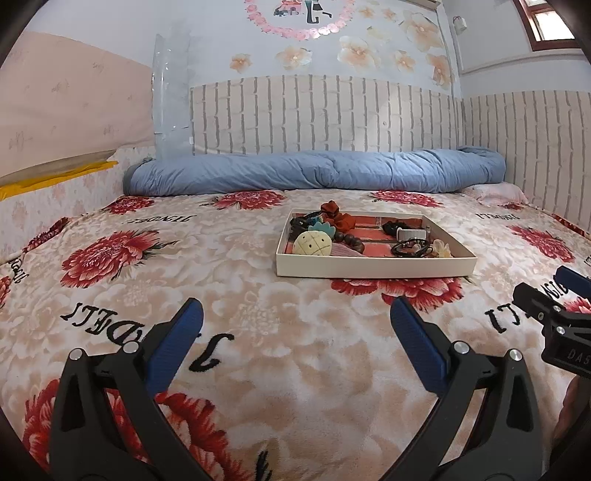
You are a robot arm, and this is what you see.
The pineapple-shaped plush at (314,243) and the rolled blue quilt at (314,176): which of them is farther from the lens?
rolled blue quilt
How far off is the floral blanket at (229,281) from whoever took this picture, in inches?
12.1
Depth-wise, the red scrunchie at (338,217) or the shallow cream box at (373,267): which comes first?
shallow cream box
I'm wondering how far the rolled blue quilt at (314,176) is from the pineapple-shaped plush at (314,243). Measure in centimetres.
63.0
